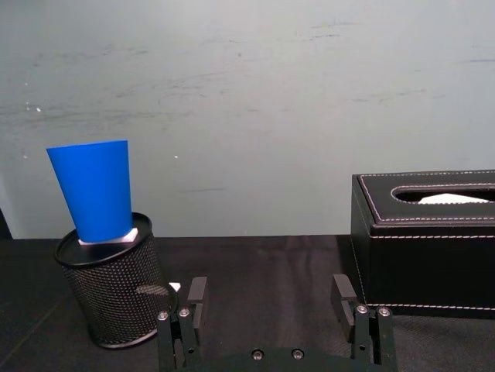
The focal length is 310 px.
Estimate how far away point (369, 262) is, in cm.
27.3
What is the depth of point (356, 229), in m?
0.35
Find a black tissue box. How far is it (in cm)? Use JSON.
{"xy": [425, 241], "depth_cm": 25.2}
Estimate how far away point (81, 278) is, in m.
0.24
